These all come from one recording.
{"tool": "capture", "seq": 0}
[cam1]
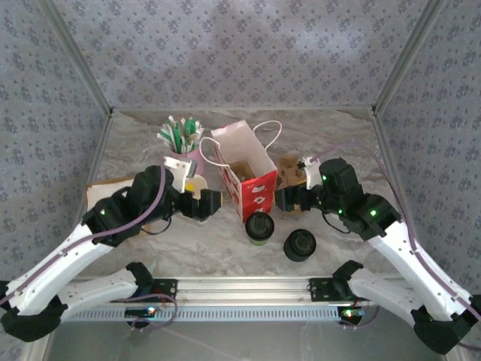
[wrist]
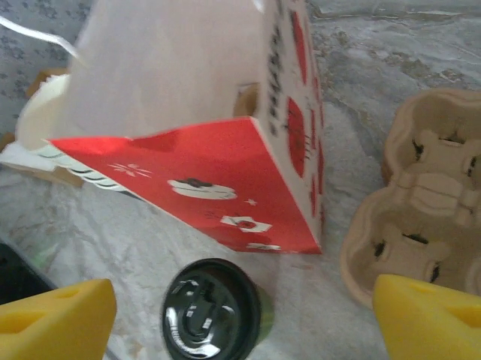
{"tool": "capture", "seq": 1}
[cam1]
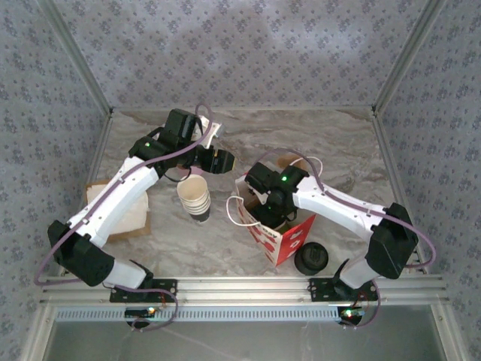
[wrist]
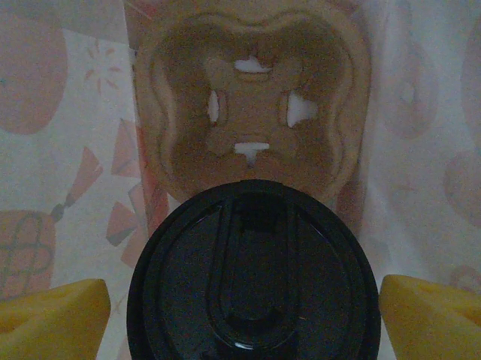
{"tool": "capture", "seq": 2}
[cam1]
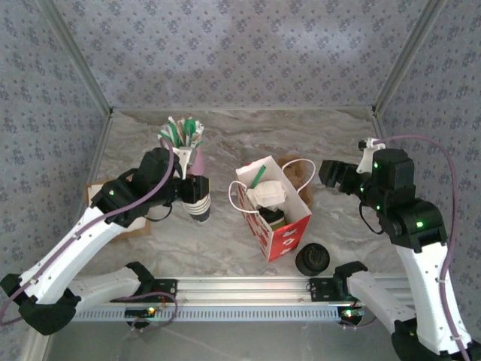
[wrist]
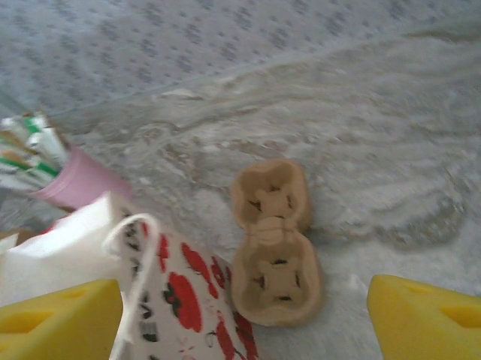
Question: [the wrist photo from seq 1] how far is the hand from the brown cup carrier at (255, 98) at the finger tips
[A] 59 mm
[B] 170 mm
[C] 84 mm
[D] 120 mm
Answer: D

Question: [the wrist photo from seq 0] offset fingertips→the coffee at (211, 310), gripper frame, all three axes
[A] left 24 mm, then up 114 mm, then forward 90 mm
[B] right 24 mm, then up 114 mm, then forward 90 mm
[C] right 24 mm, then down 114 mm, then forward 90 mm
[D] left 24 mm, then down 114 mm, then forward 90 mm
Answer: D

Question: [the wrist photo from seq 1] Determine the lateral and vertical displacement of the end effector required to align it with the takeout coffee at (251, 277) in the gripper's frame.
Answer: Right 2 mm, then up 3 mm

